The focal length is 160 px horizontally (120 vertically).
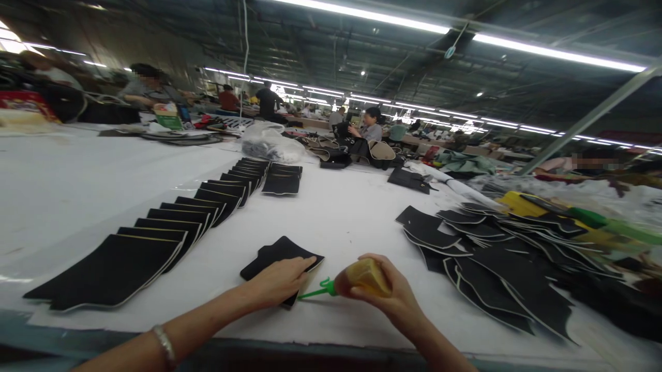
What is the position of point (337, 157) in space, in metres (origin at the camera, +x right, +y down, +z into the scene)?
(0.056, -0.256, 1.016)

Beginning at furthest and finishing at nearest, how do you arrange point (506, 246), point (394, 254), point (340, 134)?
1. point (340, 134)
2. point (506, 246)
3. point (394, 254)

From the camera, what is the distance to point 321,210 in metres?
0.526

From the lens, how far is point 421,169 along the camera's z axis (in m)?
1.205

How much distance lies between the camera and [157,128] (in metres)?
1.061

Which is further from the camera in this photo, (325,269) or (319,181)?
(319,181)

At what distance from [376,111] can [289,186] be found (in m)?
1.812

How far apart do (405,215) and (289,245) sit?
42.4 centimetres

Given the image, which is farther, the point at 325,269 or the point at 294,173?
the point at 294,173

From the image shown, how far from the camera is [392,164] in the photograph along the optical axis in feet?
3.956

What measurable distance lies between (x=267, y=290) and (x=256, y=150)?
85.2 cm

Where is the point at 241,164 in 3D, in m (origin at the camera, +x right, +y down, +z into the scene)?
(-0.359, -0.133, 0.668)

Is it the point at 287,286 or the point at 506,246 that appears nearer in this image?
the point at 287,286

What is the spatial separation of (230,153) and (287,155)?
346 millimetres

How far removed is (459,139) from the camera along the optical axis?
4.879m

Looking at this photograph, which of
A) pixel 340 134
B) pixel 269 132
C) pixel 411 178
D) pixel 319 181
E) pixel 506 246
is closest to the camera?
pixel 506 246

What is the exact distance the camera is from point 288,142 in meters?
0.849

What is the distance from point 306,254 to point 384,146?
100.4 cm

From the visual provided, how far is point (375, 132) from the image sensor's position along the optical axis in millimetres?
1933

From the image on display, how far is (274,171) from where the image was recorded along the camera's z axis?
67.9 centimetres

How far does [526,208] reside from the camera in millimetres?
688

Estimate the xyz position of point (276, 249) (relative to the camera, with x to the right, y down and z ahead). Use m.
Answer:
(-0.108, 0.171, 0.339)

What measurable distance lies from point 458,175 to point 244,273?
1427 millimetres
